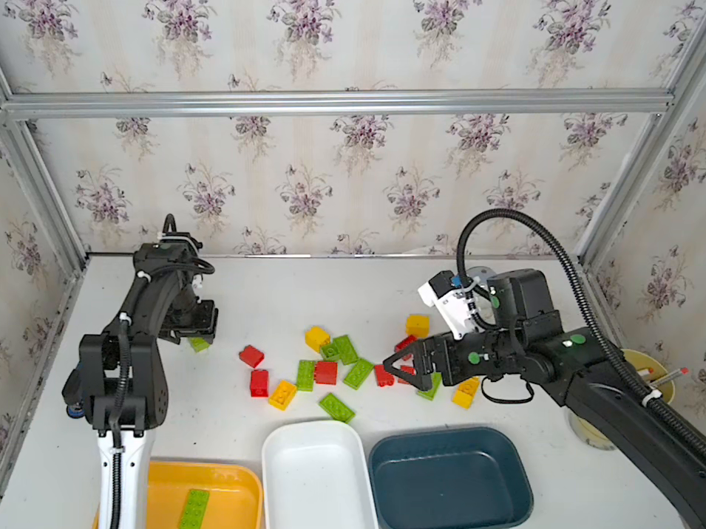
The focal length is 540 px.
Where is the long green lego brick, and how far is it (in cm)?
(196, 501), 86.7 cm
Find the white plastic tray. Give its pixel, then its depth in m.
(321, 520), 0.856 m
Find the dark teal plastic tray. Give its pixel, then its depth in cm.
(440, 482), 91.6 cm
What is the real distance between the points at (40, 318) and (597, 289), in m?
1.243
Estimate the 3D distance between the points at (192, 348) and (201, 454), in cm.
21.6
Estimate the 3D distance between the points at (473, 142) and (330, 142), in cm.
29.2
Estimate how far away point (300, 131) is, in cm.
109.0
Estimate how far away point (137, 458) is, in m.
0.675
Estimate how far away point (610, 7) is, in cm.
90.1
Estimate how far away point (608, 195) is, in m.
1.171
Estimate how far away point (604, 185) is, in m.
1.158
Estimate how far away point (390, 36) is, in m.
0.955
